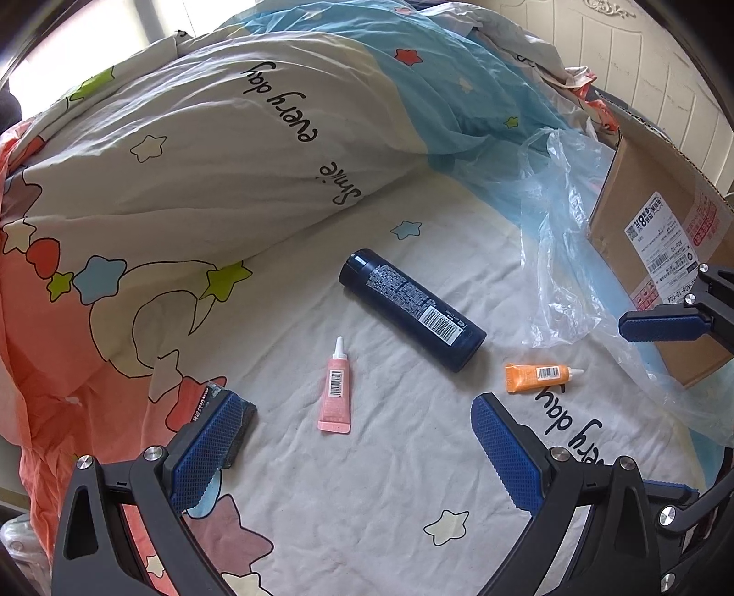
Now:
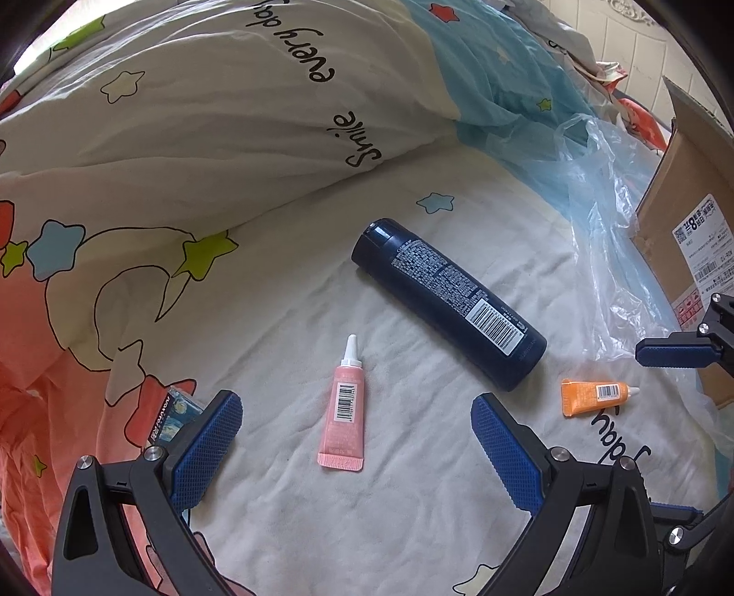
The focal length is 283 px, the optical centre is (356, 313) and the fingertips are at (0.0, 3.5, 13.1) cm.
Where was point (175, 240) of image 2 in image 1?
[201, 270]
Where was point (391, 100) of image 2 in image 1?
[365, 147]
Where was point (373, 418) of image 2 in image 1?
[356, 394]
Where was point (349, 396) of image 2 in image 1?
[338, 378]
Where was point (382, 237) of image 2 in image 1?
[359, 264]
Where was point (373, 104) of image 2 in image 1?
[350, 154]
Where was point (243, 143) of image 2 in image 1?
[251, 195]
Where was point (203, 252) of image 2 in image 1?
[224, 278]
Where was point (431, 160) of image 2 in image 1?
[405, 190]
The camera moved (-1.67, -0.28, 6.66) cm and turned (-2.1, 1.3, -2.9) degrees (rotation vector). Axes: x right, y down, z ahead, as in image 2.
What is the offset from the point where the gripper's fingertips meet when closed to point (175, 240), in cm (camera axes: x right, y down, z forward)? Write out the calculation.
Same point in image 1: (201, 270)
Lens distortion: too large to triangulate
Depth by eye ≈ 20.9 cm
Right of the camera ≈ -16.0 cm
Down from the camera ≈ -6.5 cm
Offset = (right, down, depth) - fingertips = (-16.0, -6.5, 20.9) - (0.0, 3.5, 13.1) = (-16.0, -10.0, 7.8) cm
Is that point where the fingertips would close? no
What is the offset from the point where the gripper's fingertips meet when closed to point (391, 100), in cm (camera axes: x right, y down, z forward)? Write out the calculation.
Same point in image 1: (365, 147)
Lens distortion: too large to triangulate
Depth by eye ≈ 19.1 cm
Right of the camera ≈ 3.0 cm
Down from the camera ≈ -18.3 cm
Offset = (right, down, depth) - fingertips = (3.0, -18.3, 19.1) - (0.0, 3.5, 13.1) = (3.0, -21.8, 6.0) cm
Is that point where the fingertips would close? no
